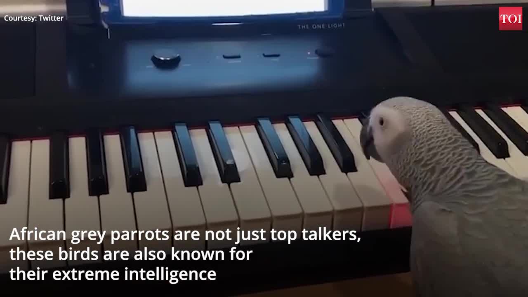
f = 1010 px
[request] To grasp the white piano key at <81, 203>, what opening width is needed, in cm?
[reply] Approx. 2.5 cm.
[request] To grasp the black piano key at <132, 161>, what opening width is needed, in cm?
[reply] Approx. 1.3 cm.
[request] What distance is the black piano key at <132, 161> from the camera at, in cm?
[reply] Approx. 76.8 cm.
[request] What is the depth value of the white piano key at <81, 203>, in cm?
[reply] Approx. 73.1 cm.
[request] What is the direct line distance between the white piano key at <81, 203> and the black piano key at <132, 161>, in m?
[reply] Approx. 0.058 m.
